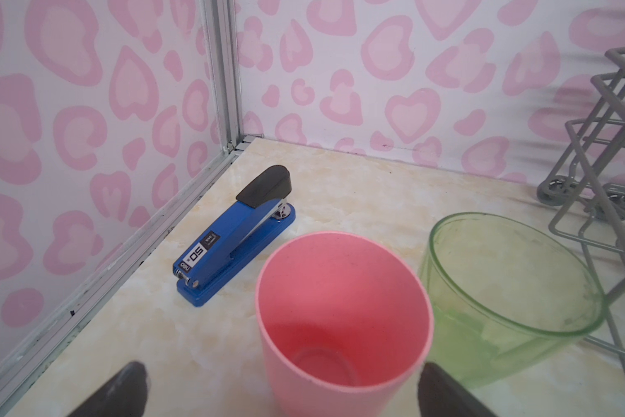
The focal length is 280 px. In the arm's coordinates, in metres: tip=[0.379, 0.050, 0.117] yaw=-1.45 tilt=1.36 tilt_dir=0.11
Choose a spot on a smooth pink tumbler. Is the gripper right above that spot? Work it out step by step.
Smooth pink tumbler: pixel (339, 337)
Where the gripper would land: below the image
Gap right in the image ≈ 0.047 m
Gap up in the image ≈ 0.064 m
Image right, in the arm's axes = (cos(yaw), sin(yaw)) = (cos(-1.45), sin(-1.45)) = (0.121, -0.993)
Image up, in the arm's axes = (-sin(yaw), cos(yaw)) = (0.993, 0.121)
Move = gap right · image right + gap up · image up = 0.047 · (0.121, -0.993) + 0.064 · (0.993, 0.121) = (0.069, -0.039) m
New position = tip + move = (0.379, 0.050) + (0.069, -0.039) = (0.448, 0.011) m
Length of the move = √(0.069² + (-0.039)²) = 0.079 m
Lined up (within 0.02 m)? 0.079 ≥ 0.02, so no
